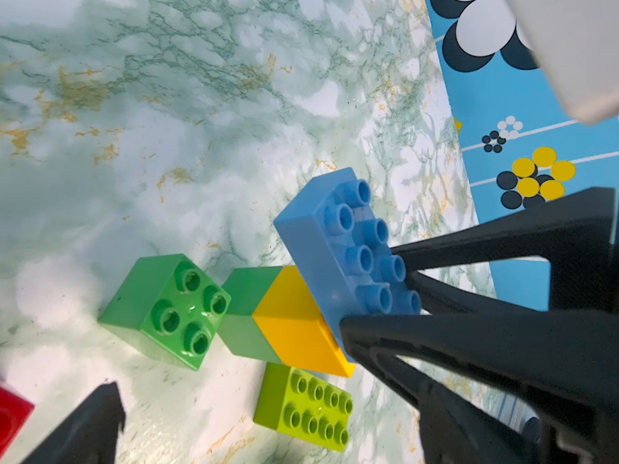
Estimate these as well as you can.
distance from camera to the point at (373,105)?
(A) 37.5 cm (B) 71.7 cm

(A)

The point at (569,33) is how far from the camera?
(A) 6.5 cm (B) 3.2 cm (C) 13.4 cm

(A)

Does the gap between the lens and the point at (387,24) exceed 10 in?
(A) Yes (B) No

(A)

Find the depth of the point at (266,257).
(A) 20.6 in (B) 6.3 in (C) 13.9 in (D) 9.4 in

(D)

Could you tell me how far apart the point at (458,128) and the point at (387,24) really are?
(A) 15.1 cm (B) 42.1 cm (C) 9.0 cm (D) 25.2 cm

(D)

